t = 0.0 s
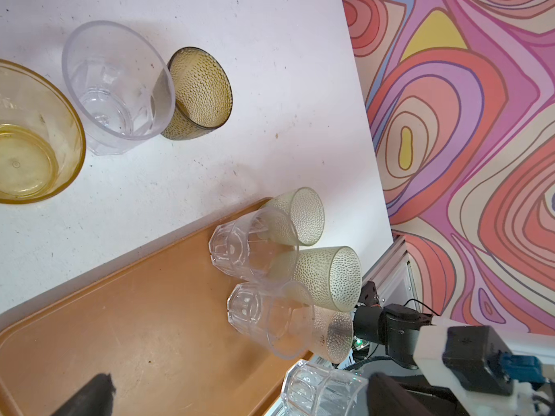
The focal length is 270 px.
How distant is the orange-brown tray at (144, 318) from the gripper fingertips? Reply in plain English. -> 23.3 centimeters.
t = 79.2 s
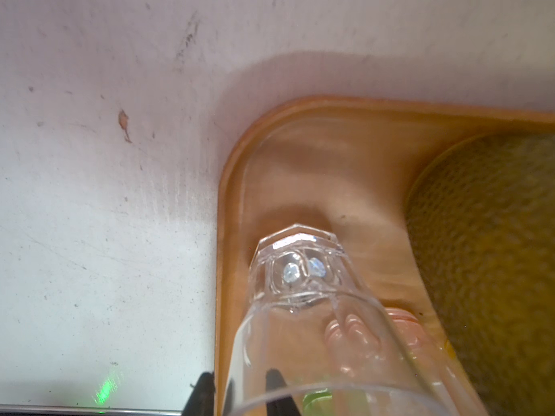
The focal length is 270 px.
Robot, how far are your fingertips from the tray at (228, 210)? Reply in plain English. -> It measures 6.5 centimeters.
